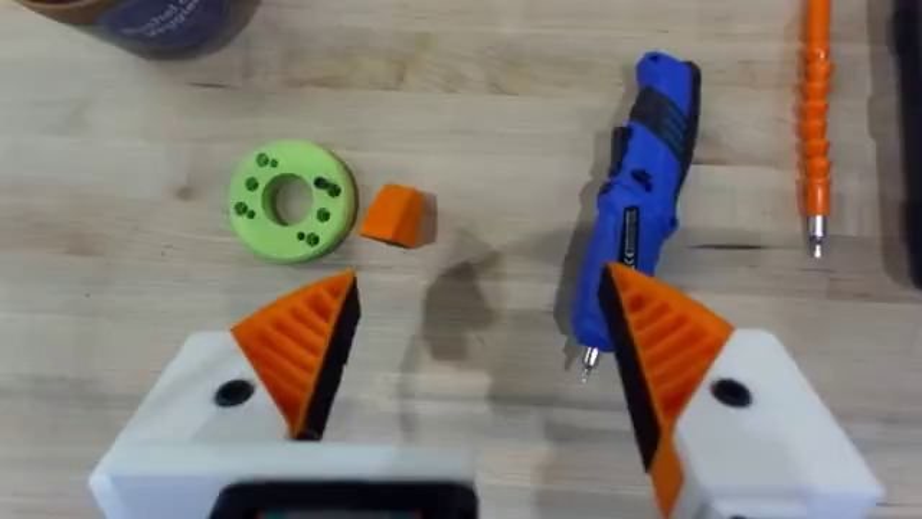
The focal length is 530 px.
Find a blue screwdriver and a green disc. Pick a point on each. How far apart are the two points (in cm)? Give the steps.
Blue screwdriver: at (654, 142), depth ≈ 34.6 cm
Green disc: at (285, 160), depth ≈ 37.8 cm
Difference across the image ≈ 25.3 cm
Depth difference = 37.8 - 34.6 = 3.2 cm
Straight-line distance = √(difference across the image² + depth difference²) = √(25.3² + 3.2²) = 25.5 cm
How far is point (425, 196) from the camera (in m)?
0.391
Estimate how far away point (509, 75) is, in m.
0.391
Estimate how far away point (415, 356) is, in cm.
38.6
